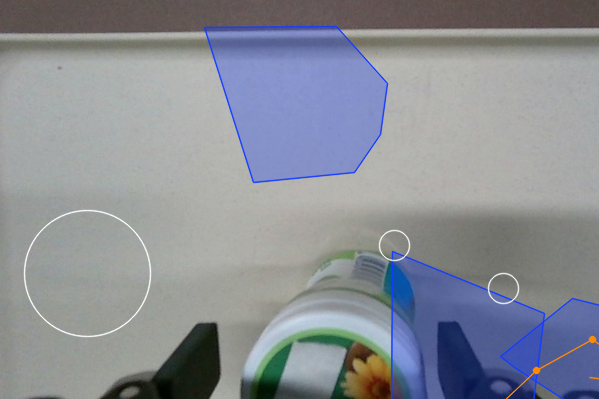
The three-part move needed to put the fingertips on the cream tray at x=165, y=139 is 8.3 cm left, 6.8 cm up and 6.0 cm forward.
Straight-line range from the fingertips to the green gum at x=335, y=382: 3.7 cm.
